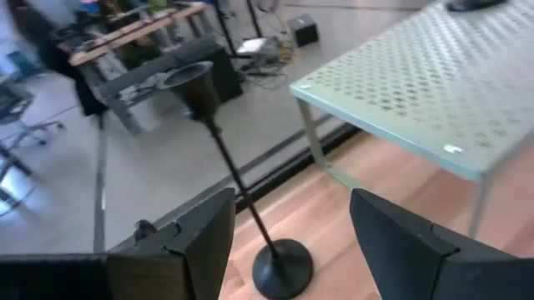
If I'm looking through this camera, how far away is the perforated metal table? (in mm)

approximately 230 millimeters

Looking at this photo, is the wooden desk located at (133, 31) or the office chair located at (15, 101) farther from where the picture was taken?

the office chair

